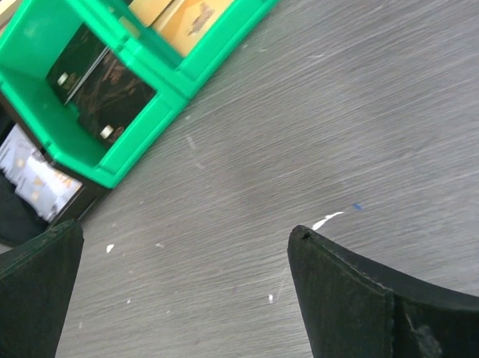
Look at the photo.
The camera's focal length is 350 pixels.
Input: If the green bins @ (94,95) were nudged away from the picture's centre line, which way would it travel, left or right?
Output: Left.
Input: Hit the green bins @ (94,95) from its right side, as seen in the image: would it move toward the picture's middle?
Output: No.
